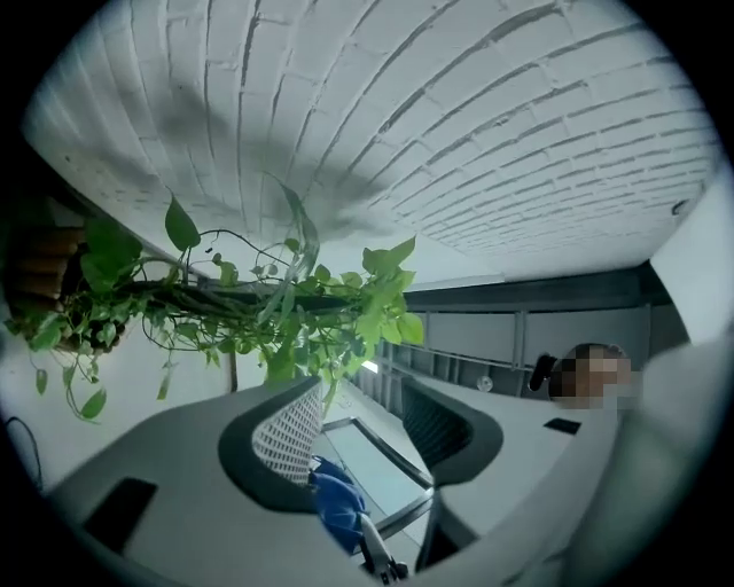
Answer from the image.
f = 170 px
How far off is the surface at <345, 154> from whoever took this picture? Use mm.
332 mm

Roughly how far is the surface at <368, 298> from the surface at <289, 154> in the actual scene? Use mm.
453 mm

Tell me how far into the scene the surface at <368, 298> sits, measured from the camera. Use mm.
552 mm

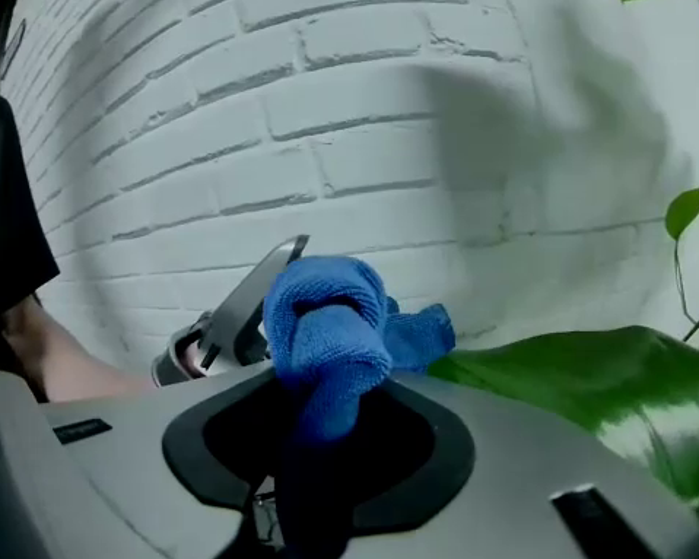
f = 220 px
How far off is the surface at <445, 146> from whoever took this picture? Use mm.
197 mm

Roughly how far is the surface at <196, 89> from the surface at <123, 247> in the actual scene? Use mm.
289 mm

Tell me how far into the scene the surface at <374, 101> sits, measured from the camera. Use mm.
178 mm

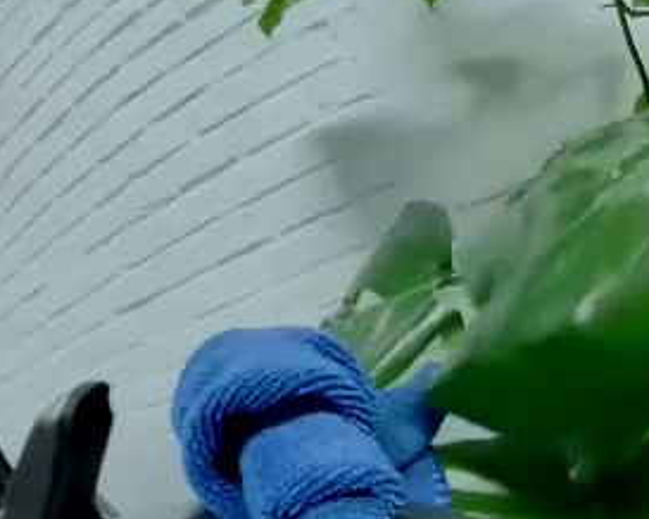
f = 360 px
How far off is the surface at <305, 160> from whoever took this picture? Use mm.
560 mm

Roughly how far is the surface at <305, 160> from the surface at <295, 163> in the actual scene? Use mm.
16 mm

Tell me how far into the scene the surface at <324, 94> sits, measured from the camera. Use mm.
540 mm

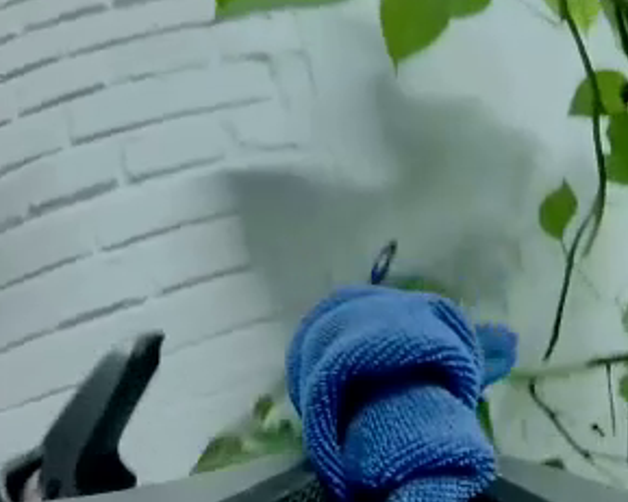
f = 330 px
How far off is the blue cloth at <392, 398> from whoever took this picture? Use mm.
75 mm

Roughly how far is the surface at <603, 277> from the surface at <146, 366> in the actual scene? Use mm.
807 mm

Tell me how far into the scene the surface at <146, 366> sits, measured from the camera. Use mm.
140 mm

